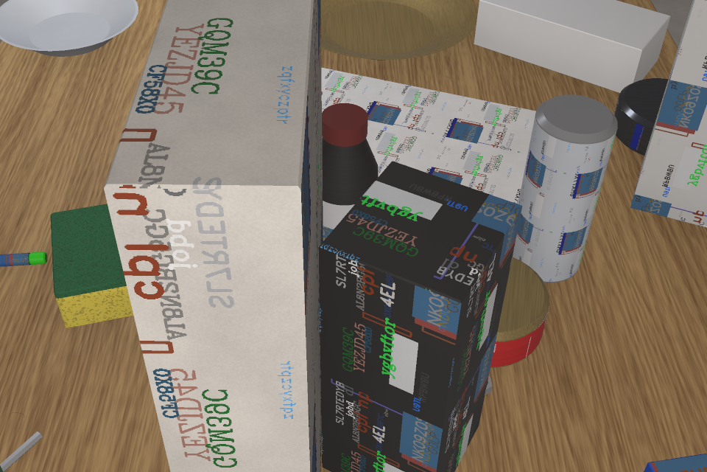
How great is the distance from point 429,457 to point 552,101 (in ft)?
0.834

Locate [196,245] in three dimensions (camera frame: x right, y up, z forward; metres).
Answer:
(-0.045, -0.003, 0.243)

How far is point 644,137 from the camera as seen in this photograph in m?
0.729

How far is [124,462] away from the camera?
0.509 m

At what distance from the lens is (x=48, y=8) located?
0.903m

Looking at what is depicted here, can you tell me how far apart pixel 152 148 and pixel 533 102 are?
614 mm

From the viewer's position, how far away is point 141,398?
54.4cm

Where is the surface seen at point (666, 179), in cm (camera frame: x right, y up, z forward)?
(24.4, 4.4, 66.1)

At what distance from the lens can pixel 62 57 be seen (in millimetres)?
847

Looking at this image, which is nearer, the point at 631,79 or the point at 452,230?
the point at 452,230

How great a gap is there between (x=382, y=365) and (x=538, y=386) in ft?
0.590

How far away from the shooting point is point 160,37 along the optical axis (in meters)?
0.286

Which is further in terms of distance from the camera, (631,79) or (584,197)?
(631,79)

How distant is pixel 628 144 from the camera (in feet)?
2.442

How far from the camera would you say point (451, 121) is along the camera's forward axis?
74.2cm

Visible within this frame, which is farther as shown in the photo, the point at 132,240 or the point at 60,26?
the point at 60,26

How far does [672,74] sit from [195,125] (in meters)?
0.457
